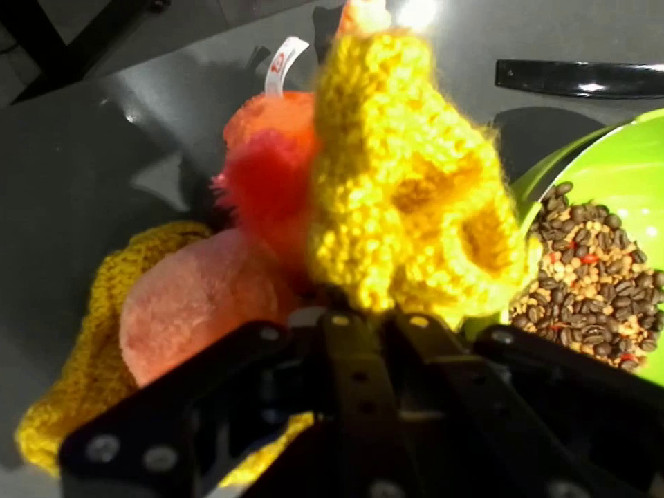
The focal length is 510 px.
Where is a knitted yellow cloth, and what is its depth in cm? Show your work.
Pixel: (416, 241)
Endpoints: (313, 172), (503, 182)
Size in pixels = √((503 - 313)² + (182 - 172)²) = 190 px
True size ≈ 5.3 cm
Distance = focal length · true size / size in pixels = 510 · 5.3 / 190 = 14.2 cm
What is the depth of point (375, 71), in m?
0.14
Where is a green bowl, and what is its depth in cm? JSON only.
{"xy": [631, 167], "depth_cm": 28.1}
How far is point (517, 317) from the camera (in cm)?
29.8
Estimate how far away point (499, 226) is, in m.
0.14
